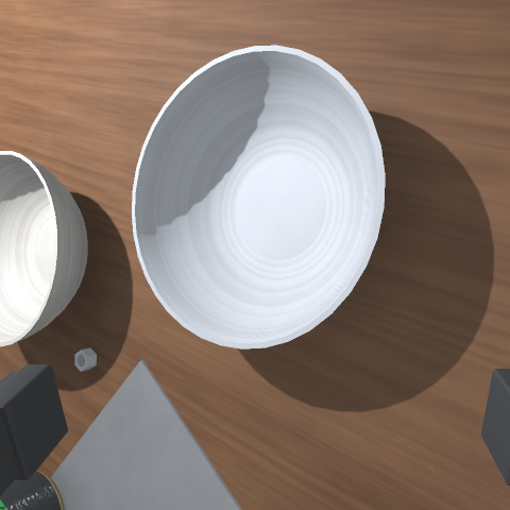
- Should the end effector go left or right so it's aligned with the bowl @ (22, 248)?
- Left.
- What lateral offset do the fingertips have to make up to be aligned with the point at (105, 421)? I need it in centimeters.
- 16.4 cm left.
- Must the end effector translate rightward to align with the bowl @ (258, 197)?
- No.
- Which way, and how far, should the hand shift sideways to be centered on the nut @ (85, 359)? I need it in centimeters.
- 18.3 cm left.
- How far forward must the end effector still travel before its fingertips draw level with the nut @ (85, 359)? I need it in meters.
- Roughly 0.198 m.
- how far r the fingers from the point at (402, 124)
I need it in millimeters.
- Roughly 181 mm.
